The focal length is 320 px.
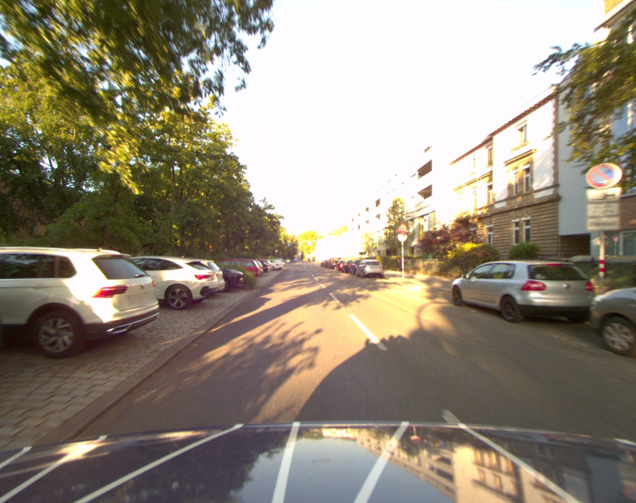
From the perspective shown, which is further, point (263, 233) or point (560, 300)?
point (263, 233)

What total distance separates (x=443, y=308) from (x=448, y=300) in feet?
7.57

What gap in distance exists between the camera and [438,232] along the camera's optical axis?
93.8ft

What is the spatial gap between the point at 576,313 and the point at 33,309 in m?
9.98

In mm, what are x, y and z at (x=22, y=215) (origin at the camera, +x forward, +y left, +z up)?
(23285, 22666, 2759)

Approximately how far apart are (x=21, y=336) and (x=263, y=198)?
152ft

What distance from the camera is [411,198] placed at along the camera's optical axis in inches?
1781

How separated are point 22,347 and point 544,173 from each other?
27696mm

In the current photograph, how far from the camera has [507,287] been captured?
26.4 ft

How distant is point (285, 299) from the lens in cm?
1294

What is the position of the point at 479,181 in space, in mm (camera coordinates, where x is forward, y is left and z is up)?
(31592, -15055, 6479)

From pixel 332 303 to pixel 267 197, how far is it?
39.8 metres

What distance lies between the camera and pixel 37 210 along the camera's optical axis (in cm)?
2060

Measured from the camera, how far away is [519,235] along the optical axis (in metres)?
26.1

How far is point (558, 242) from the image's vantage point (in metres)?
21.7

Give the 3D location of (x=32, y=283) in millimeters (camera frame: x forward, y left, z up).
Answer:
(4532, 4294, -477)

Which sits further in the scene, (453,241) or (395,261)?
(395,261)

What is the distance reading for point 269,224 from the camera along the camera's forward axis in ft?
161

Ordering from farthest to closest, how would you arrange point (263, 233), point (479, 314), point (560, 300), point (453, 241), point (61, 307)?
point (263, 233)
point (453, 241)
point (479, 314)
point (560, 300)
point (61, 307)

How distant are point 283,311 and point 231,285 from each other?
197 inches

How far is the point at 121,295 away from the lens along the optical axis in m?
4.86

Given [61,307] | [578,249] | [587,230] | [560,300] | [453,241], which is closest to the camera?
[61,307]

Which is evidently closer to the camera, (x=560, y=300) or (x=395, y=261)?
(x=560, y=300)
